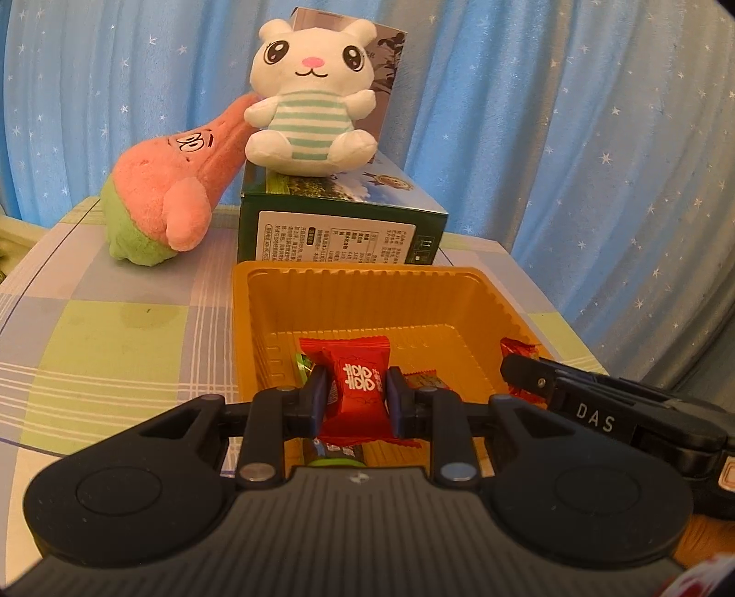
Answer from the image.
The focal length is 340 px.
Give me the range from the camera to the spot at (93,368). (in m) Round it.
0.23 metres
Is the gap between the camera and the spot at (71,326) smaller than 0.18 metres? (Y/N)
N
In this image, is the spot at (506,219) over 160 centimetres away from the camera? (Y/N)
N
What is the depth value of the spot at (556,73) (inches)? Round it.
17 inches
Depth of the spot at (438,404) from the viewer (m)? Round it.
0.09 metres
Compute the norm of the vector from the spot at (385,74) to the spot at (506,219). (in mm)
398 millimetres
